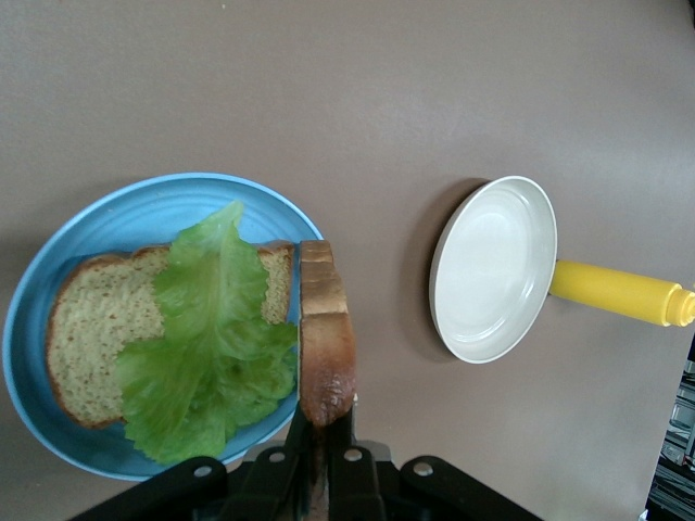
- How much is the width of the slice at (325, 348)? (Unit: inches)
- 0.7 inches
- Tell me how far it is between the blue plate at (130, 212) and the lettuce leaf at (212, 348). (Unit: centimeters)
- 9.4 centimeters
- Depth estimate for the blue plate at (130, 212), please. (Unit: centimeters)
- 23.8 centimeters
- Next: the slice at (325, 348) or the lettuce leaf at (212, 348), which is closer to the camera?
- the slice
